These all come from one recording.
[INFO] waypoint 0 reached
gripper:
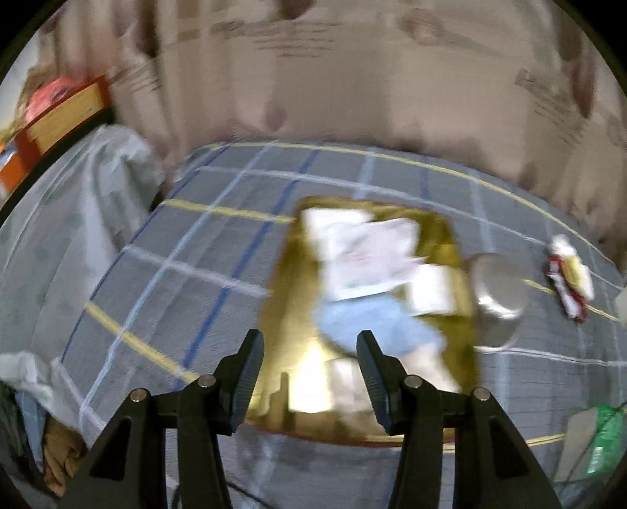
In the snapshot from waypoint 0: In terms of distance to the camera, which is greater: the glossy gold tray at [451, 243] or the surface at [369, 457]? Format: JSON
{"answer": "glossy gold tray at [451, 243]"}

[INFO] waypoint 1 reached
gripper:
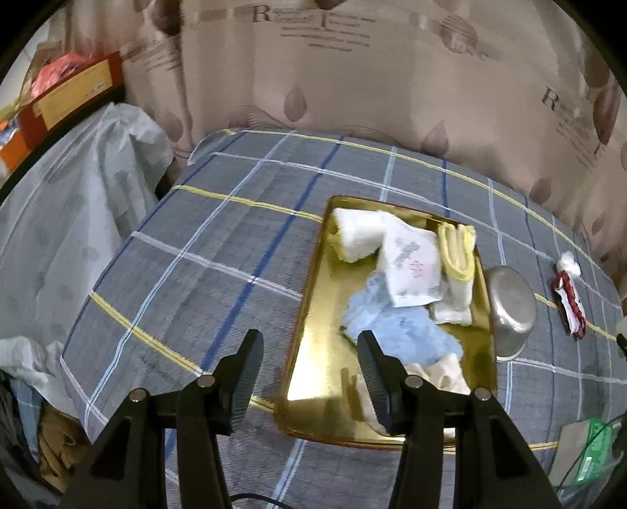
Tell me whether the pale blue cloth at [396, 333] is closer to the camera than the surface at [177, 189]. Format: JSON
{"answer": true}

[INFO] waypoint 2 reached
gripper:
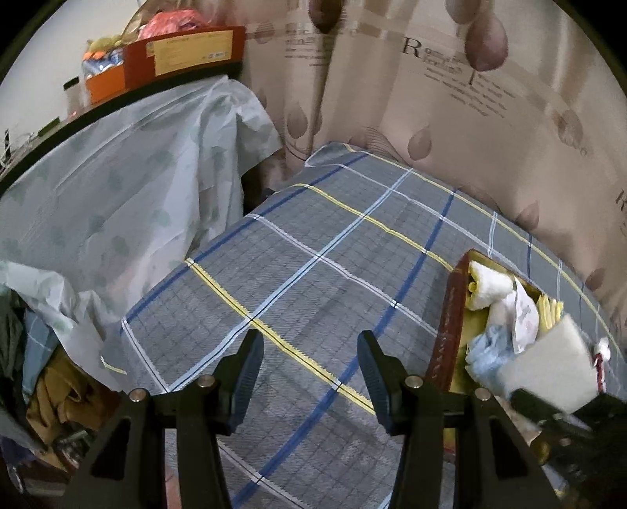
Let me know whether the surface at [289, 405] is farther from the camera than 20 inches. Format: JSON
{"answer": false}

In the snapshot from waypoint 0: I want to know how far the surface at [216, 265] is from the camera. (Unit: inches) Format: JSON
{"answer_in": 10.6}

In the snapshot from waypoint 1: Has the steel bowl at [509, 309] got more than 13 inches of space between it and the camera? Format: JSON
{"answer": false}

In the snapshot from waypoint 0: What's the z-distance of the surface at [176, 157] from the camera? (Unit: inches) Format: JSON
{"answer_in": 17.9}

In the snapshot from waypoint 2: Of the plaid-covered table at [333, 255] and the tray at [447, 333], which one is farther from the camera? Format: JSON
{"answer": "plaid-covered table"}

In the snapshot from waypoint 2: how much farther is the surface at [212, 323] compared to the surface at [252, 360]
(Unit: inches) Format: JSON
{"answer_in": 4.7}

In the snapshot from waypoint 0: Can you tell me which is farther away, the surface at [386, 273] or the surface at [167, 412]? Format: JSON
{"answer": "surface at [386, 273]"}

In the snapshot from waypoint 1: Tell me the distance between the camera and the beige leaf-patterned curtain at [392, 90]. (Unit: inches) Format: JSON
{"answer_in": 12.5}

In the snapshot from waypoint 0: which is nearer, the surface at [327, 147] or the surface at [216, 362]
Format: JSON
{"answer": "surface at [216, 362]"}

